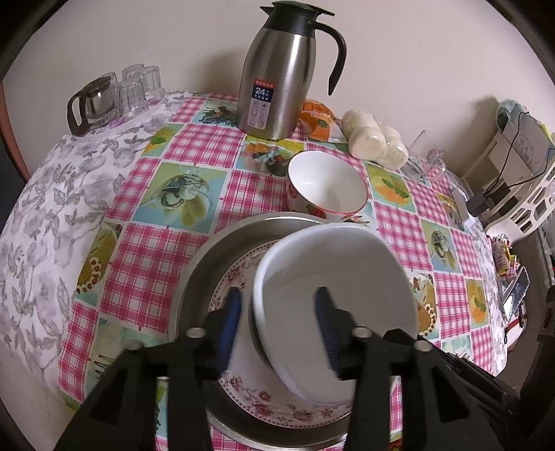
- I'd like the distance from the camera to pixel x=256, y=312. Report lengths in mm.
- The camera is 94 mm from pixel x=256, y=312.
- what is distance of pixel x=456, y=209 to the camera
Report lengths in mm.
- Somewhere near 444 mm.
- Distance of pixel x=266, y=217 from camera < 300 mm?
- Yes
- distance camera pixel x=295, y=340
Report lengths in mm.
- Looks like 148 mm.
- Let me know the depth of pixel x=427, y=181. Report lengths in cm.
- 45.9 cm or so.
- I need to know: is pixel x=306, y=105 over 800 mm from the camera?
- No
